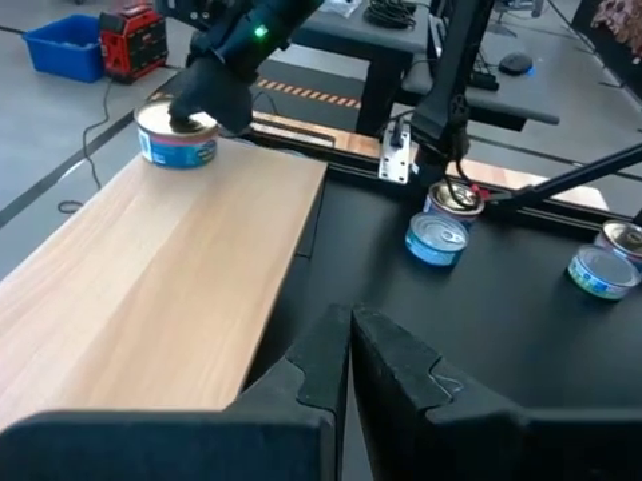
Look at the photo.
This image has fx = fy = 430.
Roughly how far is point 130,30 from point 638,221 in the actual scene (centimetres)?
279
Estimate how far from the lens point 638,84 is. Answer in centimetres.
395
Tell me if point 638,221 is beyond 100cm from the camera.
no
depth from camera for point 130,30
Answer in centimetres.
258
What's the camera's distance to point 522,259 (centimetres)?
68
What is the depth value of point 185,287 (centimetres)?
34
